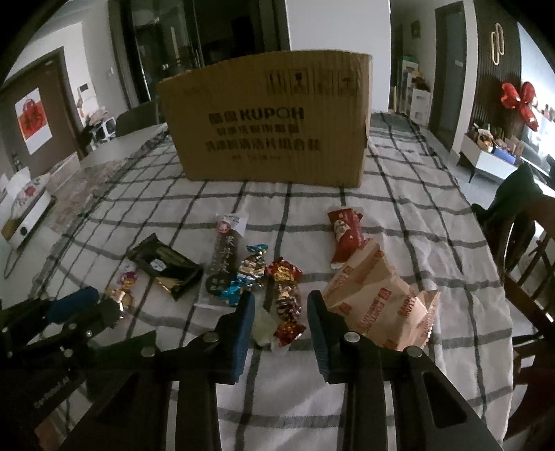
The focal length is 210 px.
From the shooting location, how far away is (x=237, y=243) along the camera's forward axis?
0.590ft

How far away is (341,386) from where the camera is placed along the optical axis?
10.4 centimetres

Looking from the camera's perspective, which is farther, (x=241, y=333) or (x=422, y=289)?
(x=422, y=289)

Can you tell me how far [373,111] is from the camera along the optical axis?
0.447 metres

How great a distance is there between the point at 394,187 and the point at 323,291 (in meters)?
0.169

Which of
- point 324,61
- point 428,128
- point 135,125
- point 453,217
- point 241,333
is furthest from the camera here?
point 428,128

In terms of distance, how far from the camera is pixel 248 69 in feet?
0.482

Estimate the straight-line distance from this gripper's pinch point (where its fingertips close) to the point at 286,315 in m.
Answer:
0.013

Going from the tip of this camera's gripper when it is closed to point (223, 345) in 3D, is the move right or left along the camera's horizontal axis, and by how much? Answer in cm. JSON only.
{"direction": "left", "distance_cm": 2.3}

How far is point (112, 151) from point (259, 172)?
0.748 metres

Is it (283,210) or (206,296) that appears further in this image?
(283,210)

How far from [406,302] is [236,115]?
215mm

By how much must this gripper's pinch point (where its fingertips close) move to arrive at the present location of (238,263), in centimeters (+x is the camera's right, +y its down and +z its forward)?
(-3.4, -1.7, 3.6)

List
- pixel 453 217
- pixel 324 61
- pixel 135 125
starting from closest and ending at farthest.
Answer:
pixel 324 61 < pixel 453 217 < pixel 135 125

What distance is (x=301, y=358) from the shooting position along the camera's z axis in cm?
12.0

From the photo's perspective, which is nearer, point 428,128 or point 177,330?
point 177,330

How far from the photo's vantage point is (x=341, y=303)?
121 millimetres

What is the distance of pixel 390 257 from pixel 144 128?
3.217 ft

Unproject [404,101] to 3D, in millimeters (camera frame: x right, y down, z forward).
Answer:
(1953, -2167, 2423)

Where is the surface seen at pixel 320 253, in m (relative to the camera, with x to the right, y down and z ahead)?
(0.033, 0.012, 0.175)

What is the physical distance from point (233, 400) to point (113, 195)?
0.387 meters

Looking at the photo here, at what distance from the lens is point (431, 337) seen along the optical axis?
106 millimetres

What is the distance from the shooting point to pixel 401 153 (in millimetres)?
287

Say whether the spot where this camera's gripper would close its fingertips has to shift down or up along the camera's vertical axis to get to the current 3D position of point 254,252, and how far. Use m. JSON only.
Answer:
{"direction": "up", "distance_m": 0.026}

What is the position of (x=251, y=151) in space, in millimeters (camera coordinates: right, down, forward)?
(-32, -96, 220)

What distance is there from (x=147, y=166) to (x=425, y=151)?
529 millimetres

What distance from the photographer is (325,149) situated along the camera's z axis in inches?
7.80
